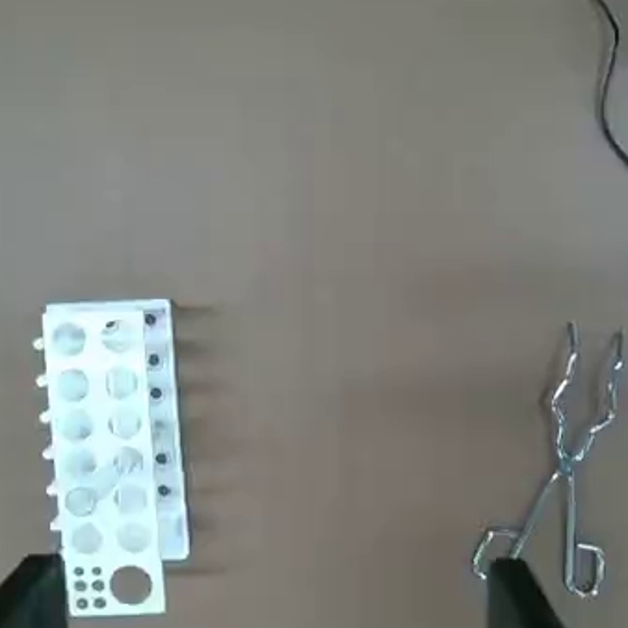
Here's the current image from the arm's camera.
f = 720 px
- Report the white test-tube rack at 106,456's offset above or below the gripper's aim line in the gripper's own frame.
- You'd move 7.9 cm down.
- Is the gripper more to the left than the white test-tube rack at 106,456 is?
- Nope.
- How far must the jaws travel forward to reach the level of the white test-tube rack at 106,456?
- Still 34.0 cm.
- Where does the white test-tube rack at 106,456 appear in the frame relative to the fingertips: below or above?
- The white test-tube rack at 106,456 appears above the fingertips in the frame.
